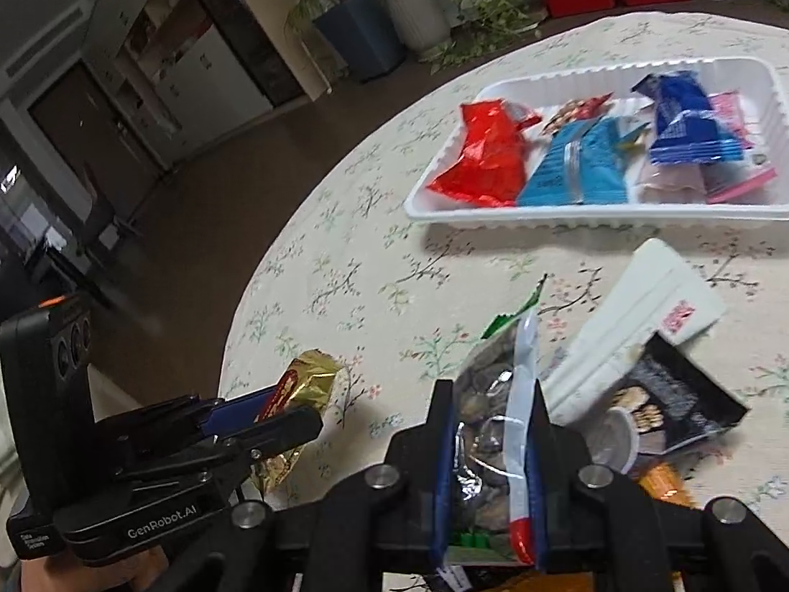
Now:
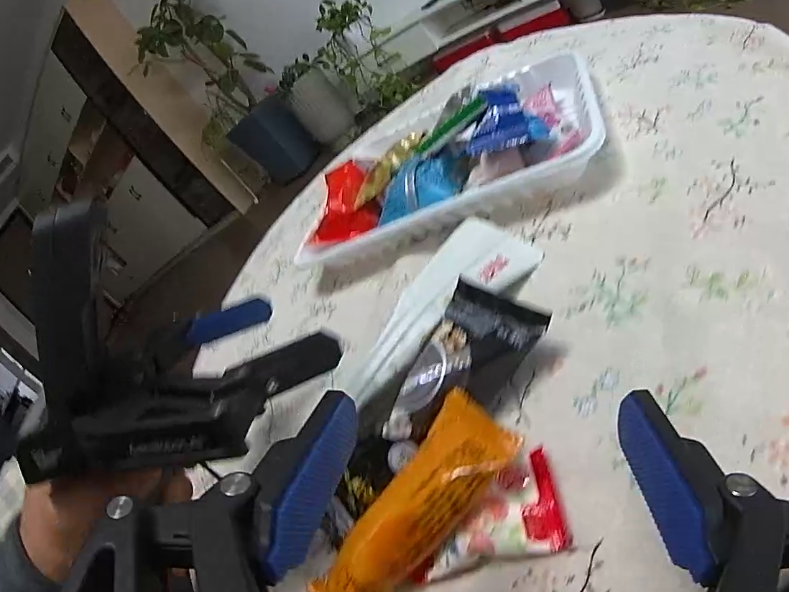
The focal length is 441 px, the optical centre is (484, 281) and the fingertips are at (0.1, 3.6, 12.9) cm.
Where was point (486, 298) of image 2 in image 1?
[682, 368]
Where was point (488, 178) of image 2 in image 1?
[666, 186]
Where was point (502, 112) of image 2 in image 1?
[693, 116]
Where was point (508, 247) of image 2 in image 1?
[691, 290]
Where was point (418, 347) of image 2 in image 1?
[595, 404]
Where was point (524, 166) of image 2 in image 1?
[710, 188]
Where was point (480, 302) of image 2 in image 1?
[674, 370]
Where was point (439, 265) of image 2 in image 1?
[623, 298]
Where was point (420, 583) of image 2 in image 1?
out of view
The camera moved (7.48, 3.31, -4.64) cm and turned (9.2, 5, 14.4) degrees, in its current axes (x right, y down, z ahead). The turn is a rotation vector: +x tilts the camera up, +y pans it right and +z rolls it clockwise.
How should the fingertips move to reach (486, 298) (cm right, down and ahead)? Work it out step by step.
In image 1: (682, 368)
Lens distortion: too large to triangulate
Estimated depth ≈ 19.6 cm
Right of the camera = (x - centre x) × depth / focal length = (486 - 484) × 19.6 / 441 = 0.1 cm
Down from the camera = (y - centre y) × depth / focal length = (298 - 281) × 19.6 / 441 = 0.8 cm
Offset = (right, down, depth) - fingertips = (0.1, 0.8, 19.6) - (0.1, 3.6, 12.9) = (0.0, -2.8, 6.7) cm
Would the fingertips close on that exact spot? no
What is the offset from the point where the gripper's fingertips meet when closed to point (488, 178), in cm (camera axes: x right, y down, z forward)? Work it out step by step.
In image 1: (666, 186)
Lens distortion: too large to triangulate
Estimated depth ≈ 31.7 cm
Right of the camera = (x - centre x) × depth / focal length = (488 - 484) × 31.7 / 441 = 0.3 cm
Down from the camera = (y - centre y) × depth / focal length = (178 - 281) × 31.7 / 441 = -7.4 cm
Offset = (right, down, depth) - fingertips = (0.3, -7.4, 31.7) - (0.1, 3.6, 12.9) = (0.2, -11.0, 18.8) cm
Would the fingertips close on that exact spot? no
